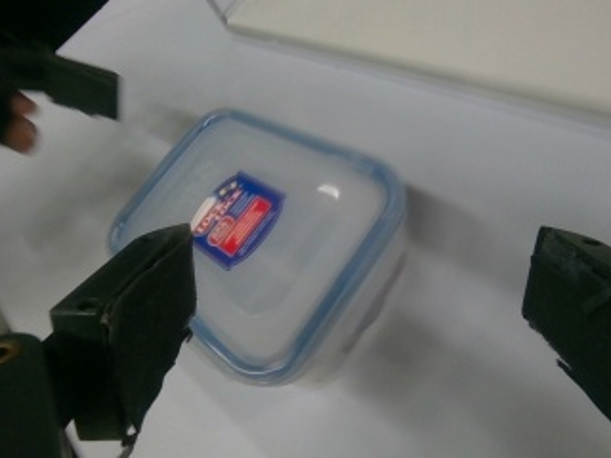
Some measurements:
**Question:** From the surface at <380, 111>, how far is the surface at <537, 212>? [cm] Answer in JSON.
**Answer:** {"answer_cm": 10.2}

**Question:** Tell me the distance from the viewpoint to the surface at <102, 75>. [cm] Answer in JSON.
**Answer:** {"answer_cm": 21.3}

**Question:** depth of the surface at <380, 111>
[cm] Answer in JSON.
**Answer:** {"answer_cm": 23.4}

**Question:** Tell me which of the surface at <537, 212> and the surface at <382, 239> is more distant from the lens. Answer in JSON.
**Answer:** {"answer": "surface at <537, 212>"}

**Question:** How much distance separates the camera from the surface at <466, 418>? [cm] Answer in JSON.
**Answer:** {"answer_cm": 14.7}

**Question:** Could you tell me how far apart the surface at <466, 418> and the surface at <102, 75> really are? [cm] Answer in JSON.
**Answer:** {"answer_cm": 22.9}

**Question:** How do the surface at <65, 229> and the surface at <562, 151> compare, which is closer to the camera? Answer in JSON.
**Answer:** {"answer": "surface at <562, 151>"}

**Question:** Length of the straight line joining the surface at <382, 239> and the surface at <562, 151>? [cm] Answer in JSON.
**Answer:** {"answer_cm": 10.3}

